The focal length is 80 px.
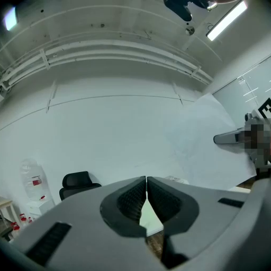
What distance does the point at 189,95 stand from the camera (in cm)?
178.2

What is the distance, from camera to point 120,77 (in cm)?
138.4

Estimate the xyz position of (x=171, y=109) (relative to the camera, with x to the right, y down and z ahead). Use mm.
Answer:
(709, -526, 1436)

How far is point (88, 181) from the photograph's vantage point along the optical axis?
0.76m

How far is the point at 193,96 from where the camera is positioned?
1825 mm

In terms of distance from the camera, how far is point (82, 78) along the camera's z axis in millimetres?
1206

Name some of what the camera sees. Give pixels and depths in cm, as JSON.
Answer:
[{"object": "sheet", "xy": [204, 142], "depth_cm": 18.2}]

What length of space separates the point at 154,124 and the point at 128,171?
802mm

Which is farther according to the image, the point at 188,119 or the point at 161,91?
the point at 161,91

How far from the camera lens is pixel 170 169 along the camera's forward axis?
110.0 centimetres

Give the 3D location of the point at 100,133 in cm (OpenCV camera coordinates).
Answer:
(-46.9, -3.1, 103.8)

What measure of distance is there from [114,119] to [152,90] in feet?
3.24

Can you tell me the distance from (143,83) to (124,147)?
1316 mm

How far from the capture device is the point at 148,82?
151.3cm

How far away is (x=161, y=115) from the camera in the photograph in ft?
4.39

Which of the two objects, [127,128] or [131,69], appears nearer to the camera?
[127,128]

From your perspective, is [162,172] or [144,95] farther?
[144,95]

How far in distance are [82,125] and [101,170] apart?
25.66 inches
